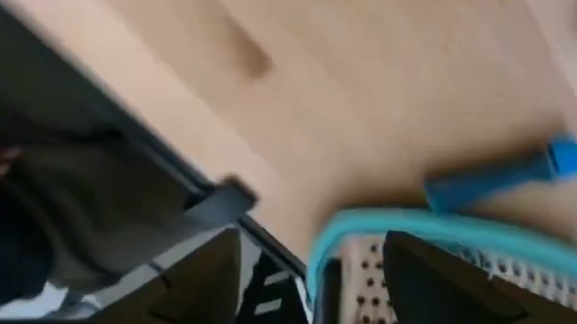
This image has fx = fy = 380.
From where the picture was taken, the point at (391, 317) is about 183 millimetres away.
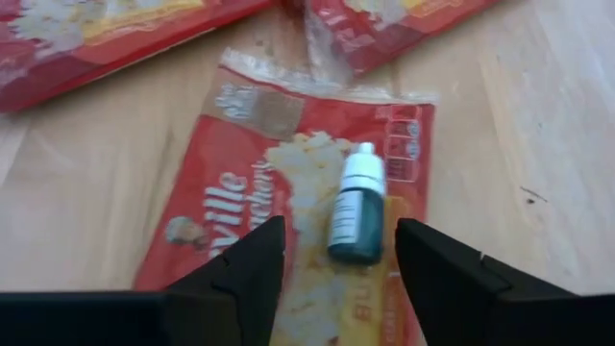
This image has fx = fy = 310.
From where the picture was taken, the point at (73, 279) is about 117 millimetres away.
